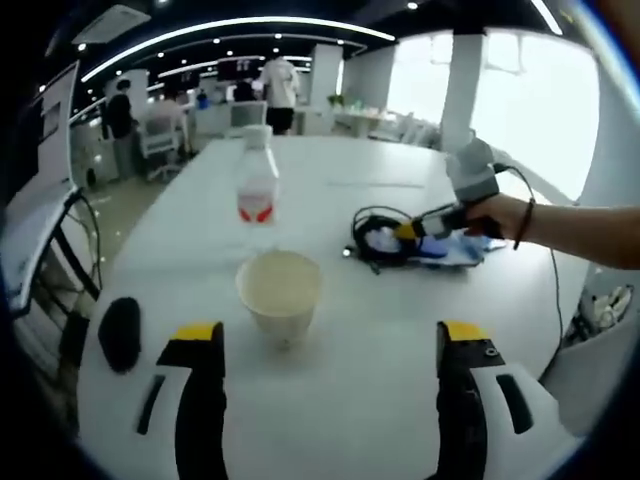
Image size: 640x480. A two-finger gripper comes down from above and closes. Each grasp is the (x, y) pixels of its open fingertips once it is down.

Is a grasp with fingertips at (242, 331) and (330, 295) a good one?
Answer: Yes

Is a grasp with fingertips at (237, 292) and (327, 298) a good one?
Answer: Yes

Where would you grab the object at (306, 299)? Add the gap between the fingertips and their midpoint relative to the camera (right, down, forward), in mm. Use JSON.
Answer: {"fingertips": [[234, 306], [329, 298]], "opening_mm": 90, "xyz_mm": [-42, 64, 185]}

